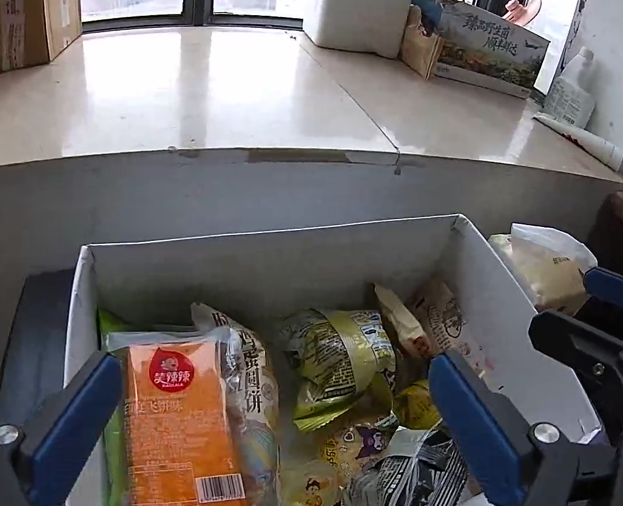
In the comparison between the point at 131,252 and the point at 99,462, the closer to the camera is the point at 99,462.
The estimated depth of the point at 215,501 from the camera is 147 mm.
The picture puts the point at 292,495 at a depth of 216 mm.
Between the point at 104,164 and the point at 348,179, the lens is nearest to the point at 104,164.
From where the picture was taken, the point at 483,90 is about 625 mm away.
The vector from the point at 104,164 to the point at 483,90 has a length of 669 mm.
